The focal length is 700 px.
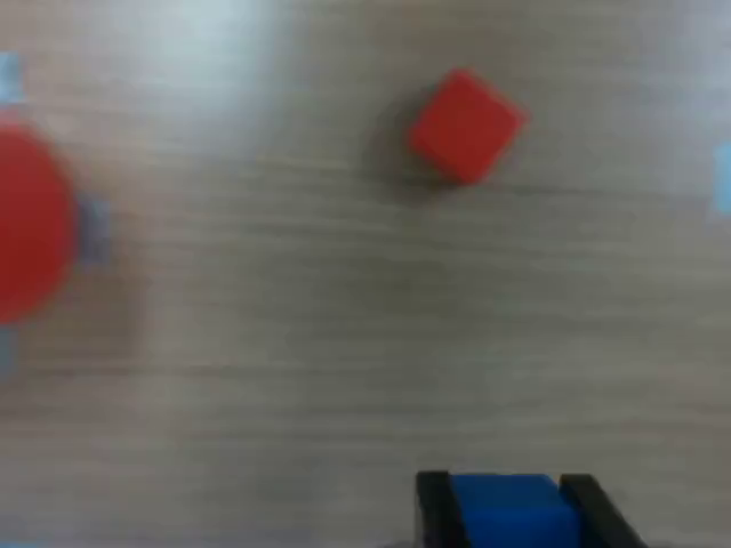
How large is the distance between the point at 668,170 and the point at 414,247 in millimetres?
89

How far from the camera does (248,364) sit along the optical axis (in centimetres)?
24.6

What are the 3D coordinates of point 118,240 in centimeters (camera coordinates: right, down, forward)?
(-8.4, -1.2, 24.0)

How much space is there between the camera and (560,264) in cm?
24.1

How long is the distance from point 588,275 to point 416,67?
92mm

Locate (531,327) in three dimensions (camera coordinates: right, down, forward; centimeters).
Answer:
(5.8, 1.8, 24.4)

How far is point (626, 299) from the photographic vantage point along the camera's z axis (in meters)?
0.243

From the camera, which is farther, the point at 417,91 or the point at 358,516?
the point at 358,516

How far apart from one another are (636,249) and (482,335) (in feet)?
0.196

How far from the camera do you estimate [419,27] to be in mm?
229

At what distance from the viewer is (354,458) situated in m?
0.252

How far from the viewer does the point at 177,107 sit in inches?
9.16

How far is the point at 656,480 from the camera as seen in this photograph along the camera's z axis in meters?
0.253

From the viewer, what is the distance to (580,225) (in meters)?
0.239

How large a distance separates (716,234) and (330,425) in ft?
0.486

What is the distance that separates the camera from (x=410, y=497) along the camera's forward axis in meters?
0.254

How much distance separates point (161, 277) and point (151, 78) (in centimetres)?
6.7

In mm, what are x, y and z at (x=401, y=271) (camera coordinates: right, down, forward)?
(13, -2, 241)

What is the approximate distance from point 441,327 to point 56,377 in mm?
136
